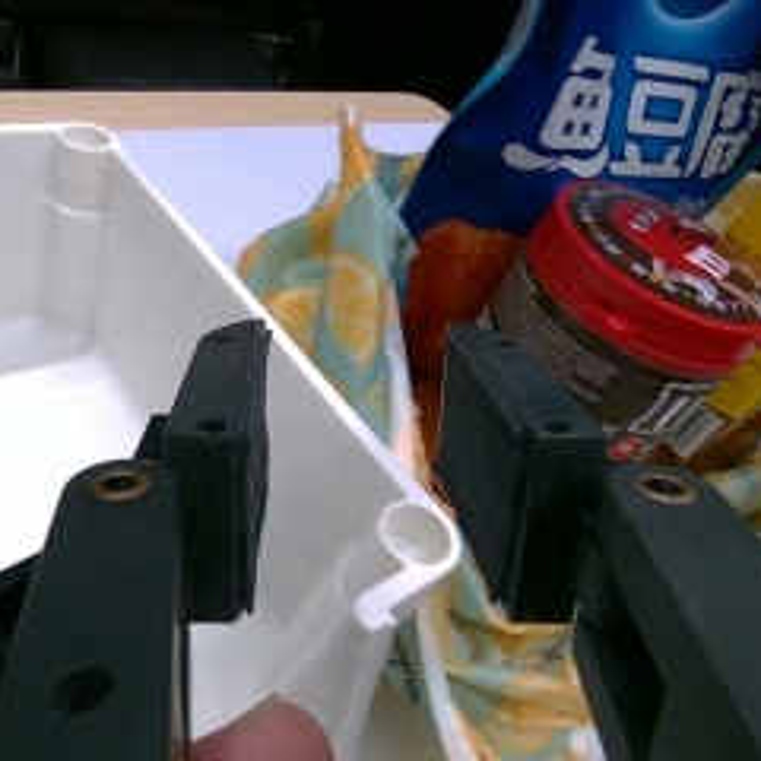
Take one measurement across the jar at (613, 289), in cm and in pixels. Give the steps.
True span ≈ 6.0 cm
Edge pixels: (543, 215), (709, 390)
Span in the image = sqrt((709 - 543)^2 + (390 - 215)^2) = 241 px
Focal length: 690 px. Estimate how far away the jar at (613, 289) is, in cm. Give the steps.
Distance from the camera = focal length * true span / span in the image = 690 * 6.0 / 241 = 17.2 cm
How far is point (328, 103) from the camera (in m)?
0.560
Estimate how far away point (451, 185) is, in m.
0.214
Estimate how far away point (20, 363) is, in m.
0.256
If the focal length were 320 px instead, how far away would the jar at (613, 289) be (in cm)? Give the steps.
Distance from the camera = focal length * true span / span in the image = 320 * 6.0 / 241 = 8.0 cm
